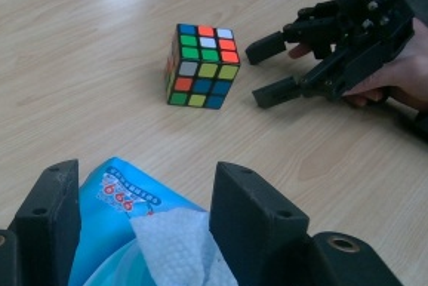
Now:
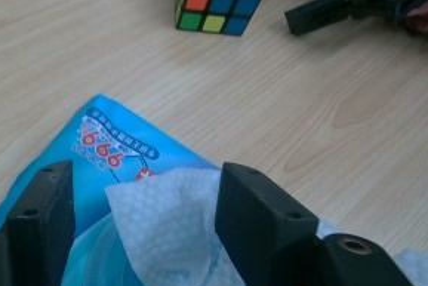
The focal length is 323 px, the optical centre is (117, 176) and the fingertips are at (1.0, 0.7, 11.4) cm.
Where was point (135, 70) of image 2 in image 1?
[136, 137]
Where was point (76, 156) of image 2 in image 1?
[100, 202]
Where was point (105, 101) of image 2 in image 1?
[119, 162]
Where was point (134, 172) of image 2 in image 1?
[143, 214]
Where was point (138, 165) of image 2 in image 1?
[145, 209]
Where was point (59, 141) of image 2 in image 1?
[86, 191]
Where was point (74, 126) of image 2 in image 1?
[97, 180]
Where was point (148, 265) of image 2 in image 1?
[161, 276]
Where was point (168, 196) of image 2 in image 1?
[173, 226]
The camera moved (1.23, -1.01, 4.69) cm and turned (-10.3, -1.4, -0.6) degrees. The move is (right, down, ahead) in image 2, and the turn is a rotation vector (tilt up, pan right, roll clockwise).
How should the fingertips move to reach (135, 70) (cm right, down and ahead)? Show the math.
Match in image 1: (136, 137)
Lens distortion: small
With the camera's turn undone = (136, 137) rotated by (10.3, 1.4, 0.6) degrees = (146, 76)
Disparity in x = 146 - 135 = 11 px
Pixels from centre = 146 - 117 = 29 px
Depth = (focal length × move right - pixels from centre × move ahead) / disparity = (323 × 1.23 - 29 × 4.69) / 11 = (397.29 - 136.01) / 11 = 261.28 / 11 = 23.8 cm
Right of the camera = (x - centre x) × depth / focal length = (135 - 117) × 23.8 / 323 = 1.3 cm
Down from the camera = (y - centre y) × depth / focal length = (70 - 176) × 23.8 / 323 = -7.8 cm
Offset = (right, down, depth) - fingertips = (1.3, -7.8, 23.8) - (1.0, 0.7, 11.4) = (0.3, -8.5, 12.4) cm
Between the fingers? no
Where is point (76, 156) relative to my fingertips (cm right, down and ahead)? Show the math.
Match in image 1: (100, 202)
Lens distortion: small
With the camera's turn undone = (100, 202) rotated by (10.3, 1.4, 0.6) degrees = (108, 144)
Disparity in x = 108 - 76 = 32 px
Pixels from centre = 108 - 117 = -9 px
Depth = (focal length × move right - pixels from centre × move ahead) / disparity = (323 × 1.23 - (-9) × 4.69) / 32 = (397.29 - (-42.21)) / 32 = 439.5 / 32 = 13.7 cm
Right of the camera = (x - centre x) × depth / focal length = (76 - 117) × 13.7 / 323 = -1.7 cm
Down from the camera = (y - centre y) × depth / focal length = (156 - 176) × 13.7 / 323 = -0.8 cm
Offset = (right, down, depth) - fingertips = (-1.7, -0.8, 13.7) - (1.0, 0.7, 11.4) = (-2.7, -1.5, 2.3) cm
Between the fingers? no
